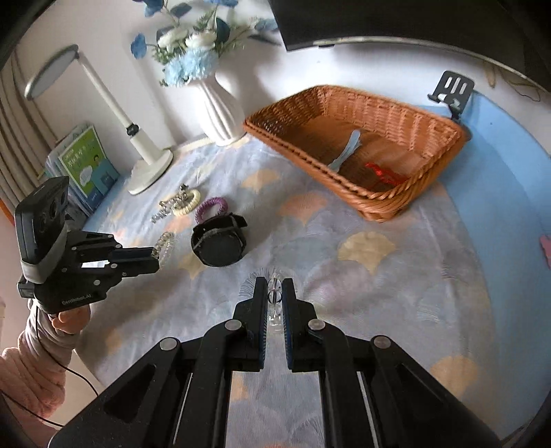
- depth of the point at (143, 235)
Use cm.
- The point at (143, 235) lies at roughly 32.6 centimeters from the camera.
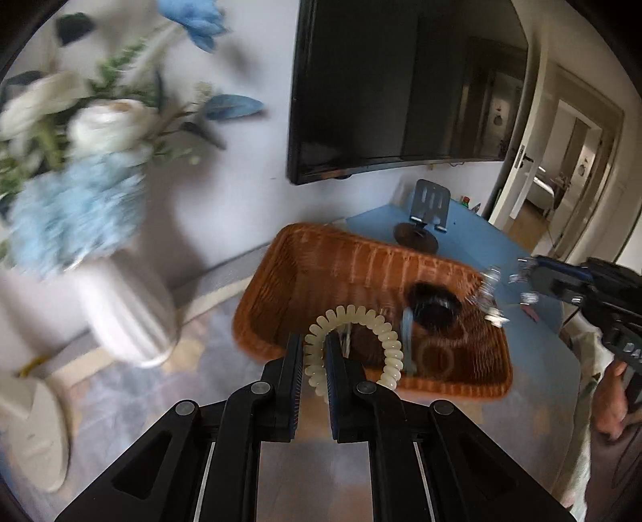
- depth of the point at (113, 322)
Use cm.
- The point at (113, 322) lies at roughly 15.2 centimeters from the camera.
